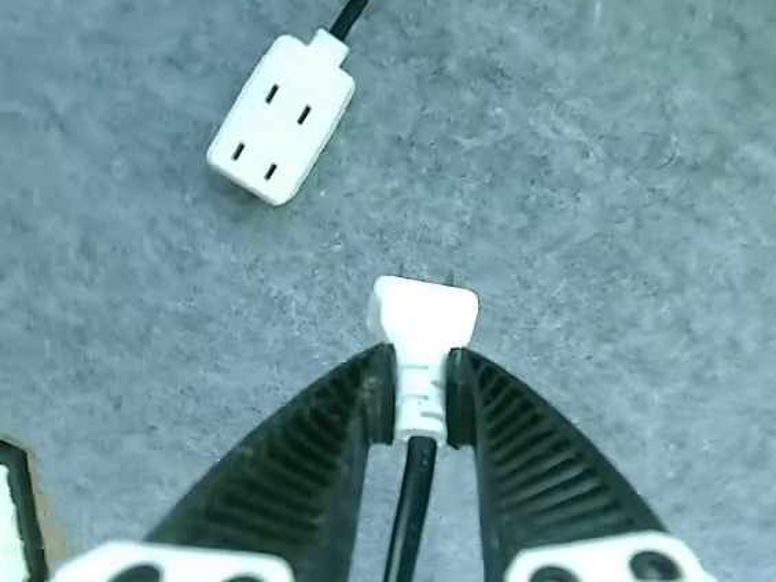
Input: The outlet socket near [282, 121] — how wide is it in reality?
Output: 1.2 in
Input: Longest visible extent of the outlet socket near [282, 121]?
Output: 2.3 in
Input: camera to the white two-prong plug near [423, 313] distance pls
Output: 5.5 in
